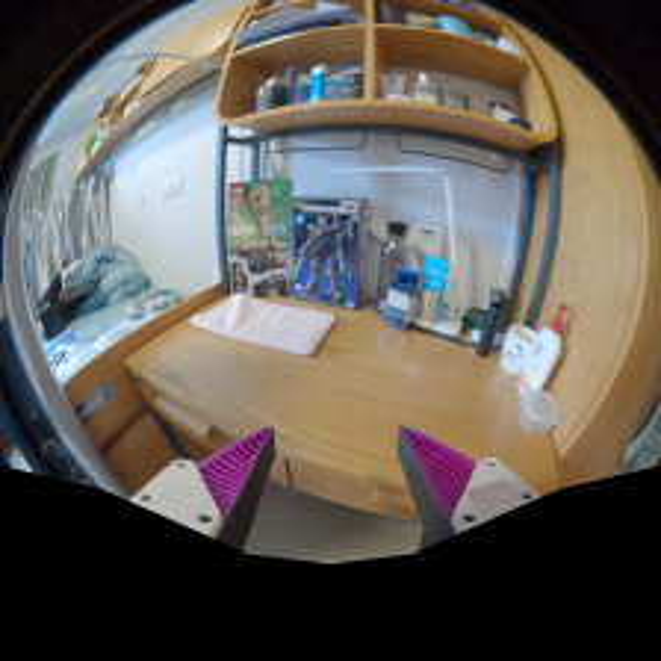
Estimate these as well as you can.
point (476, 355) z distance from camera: 21.8 in
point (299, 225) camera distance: 25.8 in
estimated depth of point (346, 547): 28.1 in
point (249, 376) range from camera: 18.4 in
